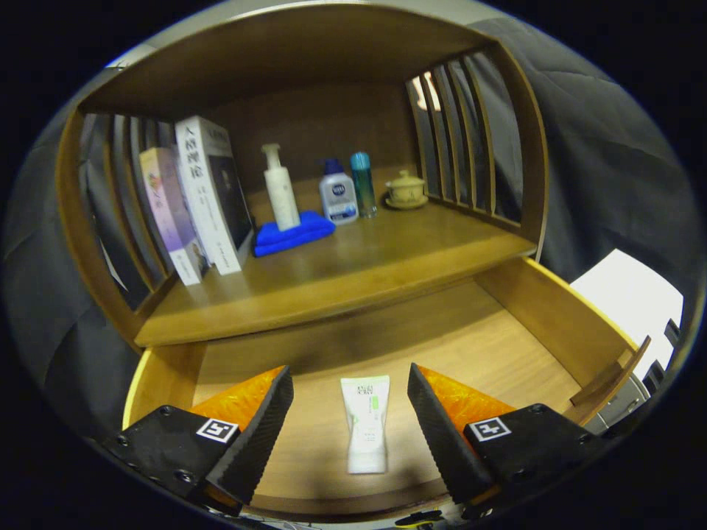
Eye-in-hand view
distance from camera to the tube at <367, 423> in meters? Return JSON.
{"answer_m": 0.191}
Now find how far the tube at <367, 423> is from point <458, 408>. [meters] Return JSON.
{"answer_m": 0.156}
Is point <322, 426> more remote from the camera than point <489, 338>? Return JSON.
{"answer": false}
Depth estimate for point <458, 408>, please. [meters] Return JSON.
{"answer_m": 0.083}
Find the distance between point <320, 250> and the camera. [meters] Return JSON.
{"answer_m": 0.345}
